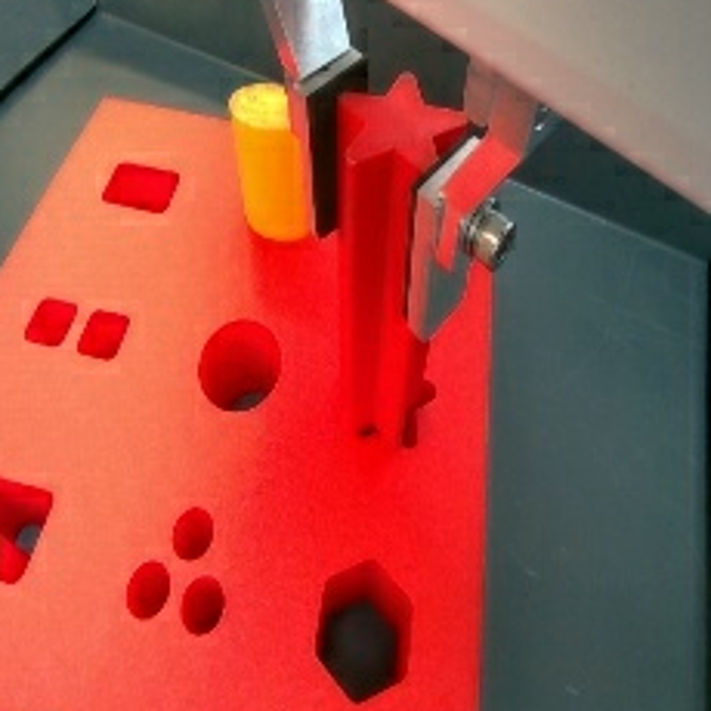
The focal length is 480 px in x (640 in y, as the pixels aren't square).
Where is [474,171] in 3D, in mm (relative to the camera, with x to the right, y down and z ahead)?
(26, -30, 105)

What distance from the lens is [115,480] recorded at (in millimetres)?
186

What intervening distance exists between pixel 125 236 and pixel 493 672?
0.230 m

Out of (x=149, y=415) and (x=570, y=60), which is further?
(x=149, y=415)

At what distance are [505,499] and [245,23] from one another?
0.310 meters

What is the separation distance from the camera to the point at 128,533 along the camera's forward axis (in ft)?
0.585

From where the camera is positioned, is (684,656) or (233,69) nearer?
(684,656)

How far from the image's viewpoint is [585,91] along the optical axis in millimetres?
66

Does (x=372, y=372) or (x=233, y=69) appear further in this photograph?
(x=233, y=69)

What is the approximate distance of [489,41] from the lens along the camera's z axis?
0.238 ft

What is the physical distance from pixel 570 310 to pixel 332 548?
197 millimetres

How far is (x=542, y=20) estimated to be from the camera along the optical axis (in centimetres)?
6.6

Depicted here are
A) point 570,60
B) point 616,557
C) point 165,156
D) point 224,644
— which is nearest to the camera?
point 570,60

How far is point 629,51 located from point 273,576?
159 mm

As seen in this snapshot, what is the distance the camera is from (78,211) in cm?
24.2

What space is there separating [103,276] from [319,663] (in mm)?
163

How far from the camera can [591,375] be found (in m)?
0.277

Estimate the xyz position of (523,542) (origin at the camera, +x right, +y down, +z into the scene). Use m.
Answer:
(0.082, 0.069, 0.235)

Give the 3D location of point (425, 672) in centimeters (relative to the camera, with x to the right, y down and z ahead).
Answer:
(2.4, 8.1, 16.4)

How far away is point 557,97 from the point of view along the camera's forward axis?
0.070m

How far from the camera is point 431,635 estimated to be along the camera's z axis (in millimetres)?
169

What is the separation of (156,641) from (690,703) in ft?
0.733

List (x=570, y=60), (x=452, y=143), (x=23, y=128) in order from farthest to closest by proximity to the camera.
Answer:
(x=23, y=128), (x=452, y=143), (x=570, y=60)
